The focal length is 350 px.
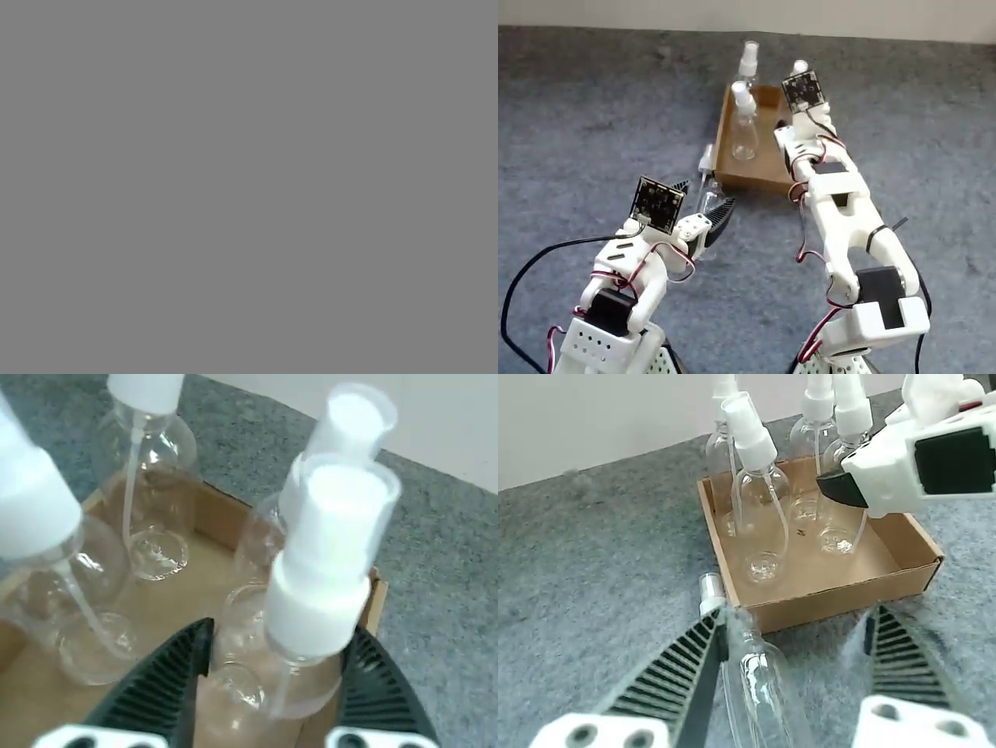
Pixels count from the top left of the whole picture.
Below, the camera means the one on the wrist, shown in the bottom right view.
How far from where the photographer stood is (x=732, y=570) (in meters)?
0.299

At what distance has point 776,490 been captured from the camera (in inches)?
9.11

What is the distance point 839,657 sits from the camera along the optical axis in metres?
0.242

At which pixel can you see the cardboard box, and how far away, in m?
(840, 601), 0.249 m

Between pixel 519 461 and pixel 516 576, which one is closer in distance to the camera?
pixel 516 576

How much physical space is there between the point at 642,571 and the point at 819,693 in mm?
177

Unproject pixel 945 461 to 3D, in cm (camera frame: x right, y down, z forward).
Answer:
(8.1, -4.0, 14.4)

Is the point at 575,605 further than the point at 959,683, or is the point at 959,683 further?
the point at 575,605

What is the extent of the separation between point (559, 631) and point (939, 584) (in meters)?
0.298

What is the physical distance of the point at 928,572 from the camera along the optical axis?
0.250m

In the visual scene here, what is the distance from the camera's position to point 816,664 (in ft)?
0.788

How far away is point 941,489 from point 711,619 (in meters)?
0.112

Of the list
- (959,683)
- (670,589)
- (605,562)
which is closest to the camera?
(959,683)

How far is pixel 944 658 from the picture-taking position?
0.237 metres

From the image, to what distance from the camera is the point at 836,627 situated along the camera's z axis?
259mm

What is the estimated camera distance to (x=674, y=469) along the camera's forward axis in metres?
0.409

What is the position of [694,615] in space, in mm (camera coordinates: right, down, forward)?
(-40, 43, 274)

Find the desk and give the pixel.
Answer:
(600, 593)

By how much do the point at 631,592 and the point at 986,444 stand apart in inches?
10.04
